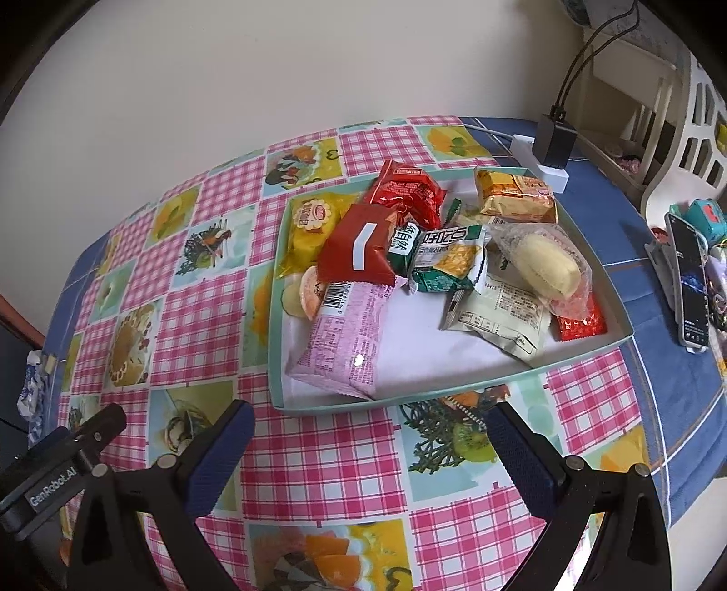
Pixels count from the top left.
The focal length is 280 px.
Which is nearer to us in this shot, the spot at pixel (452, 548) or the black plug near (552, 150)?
The spot at pixel (452, 548).
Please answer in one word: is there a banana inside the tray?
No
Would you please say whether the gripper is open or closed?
The gripper is open.
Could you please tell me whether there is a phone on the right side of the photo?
Yes, there is.
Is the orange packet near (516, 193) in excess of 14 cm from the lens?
Yes.
